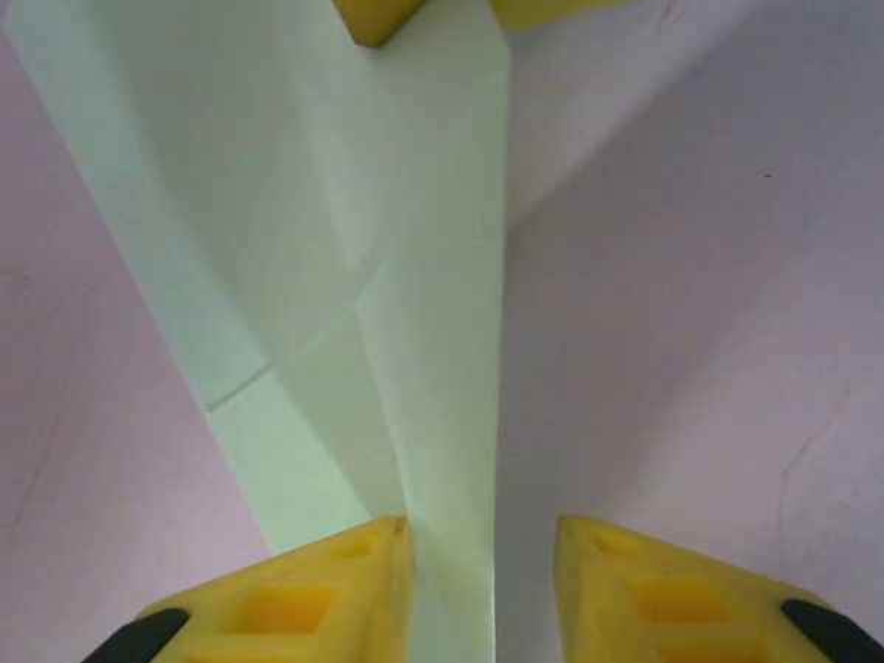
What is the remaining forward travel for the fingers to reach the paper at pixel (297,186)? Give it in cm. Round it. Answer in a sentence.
The gripper's remaining advance to be level with the paper at pixel (297,186) is 5 centimetres.
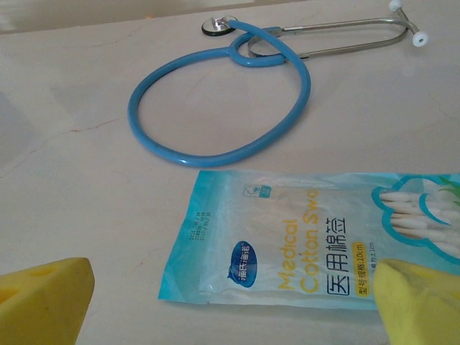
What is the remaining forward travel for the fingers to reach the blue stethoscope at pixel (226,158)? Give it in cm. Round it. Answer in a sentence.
The gripper's remaining advance to be level with the blue stethoscope at pixel (226,158) is 12 centimetres.
